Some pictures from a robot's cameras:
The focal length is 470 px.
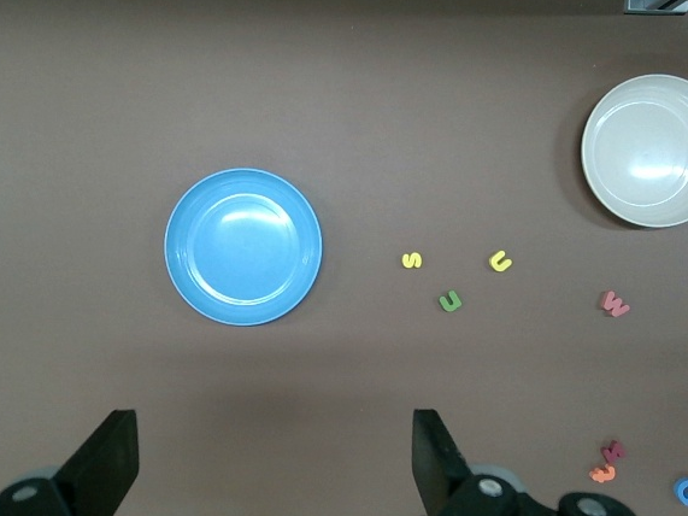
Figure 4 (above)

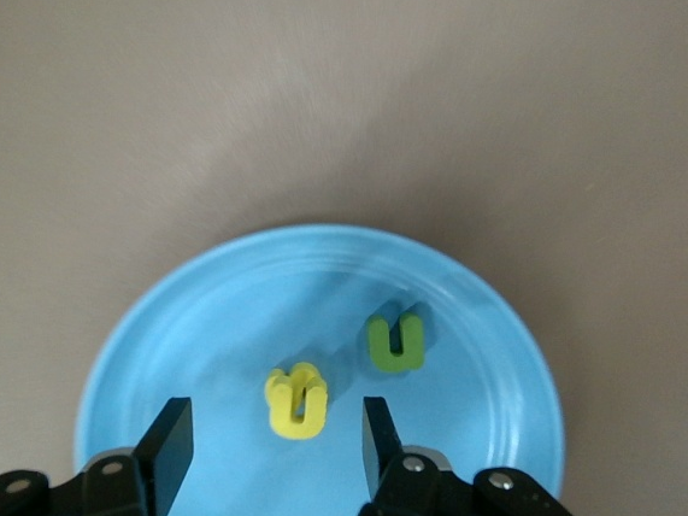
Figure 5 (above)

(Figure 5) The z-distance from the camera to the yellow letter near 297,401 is 19.5 centimeters.
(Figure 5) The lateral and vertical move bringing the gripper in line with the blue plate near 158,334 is 5.0 centimeters to the left and 2.2 centimeters up.
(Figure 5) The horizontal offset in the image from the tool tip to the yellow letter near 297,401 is 0.7 centimeters to the right.
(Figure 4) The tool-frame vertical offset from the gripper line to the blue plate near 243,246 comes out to 1.9 centimeters up.
